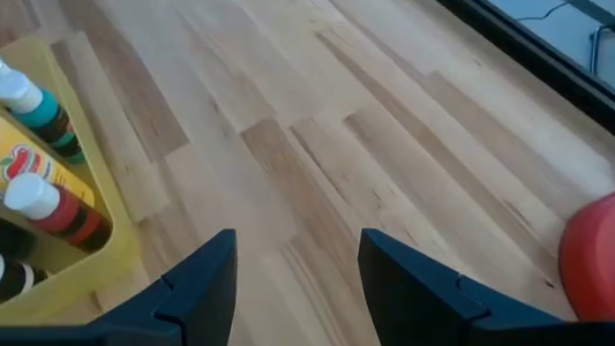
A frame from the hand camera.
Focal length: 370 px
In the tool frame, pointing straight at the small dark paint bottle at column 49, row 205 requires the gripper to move down.
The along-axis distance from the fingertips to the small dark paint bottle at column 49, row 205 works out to 5.3 inches.
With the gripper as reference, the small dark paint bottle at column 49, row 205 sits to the left.
